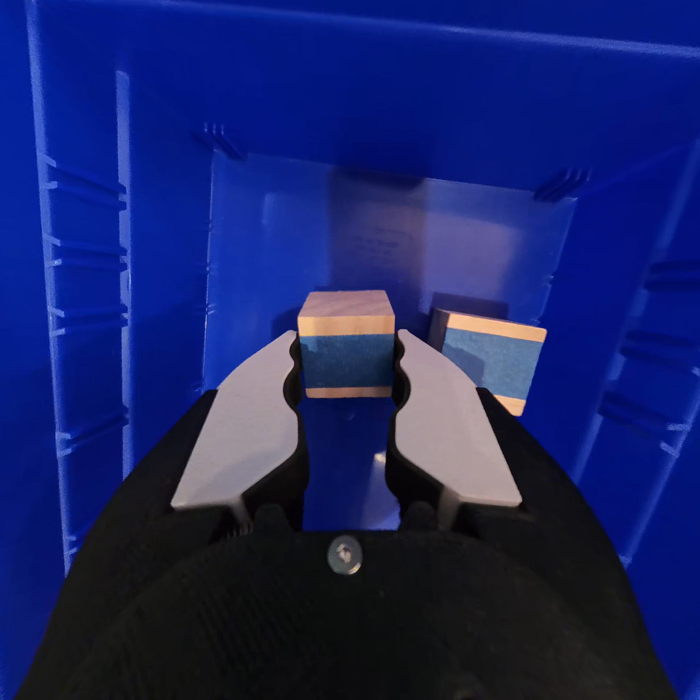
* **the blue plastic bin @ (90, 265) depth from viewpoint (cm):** 11
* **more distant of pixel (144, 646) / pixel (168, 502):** pixel (168, 502)
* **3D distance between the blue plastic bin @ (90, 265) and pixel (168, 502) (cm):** 9
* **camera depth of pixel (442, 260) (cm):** 15
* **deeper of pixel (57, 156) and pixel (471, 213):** pixel (471, 213)
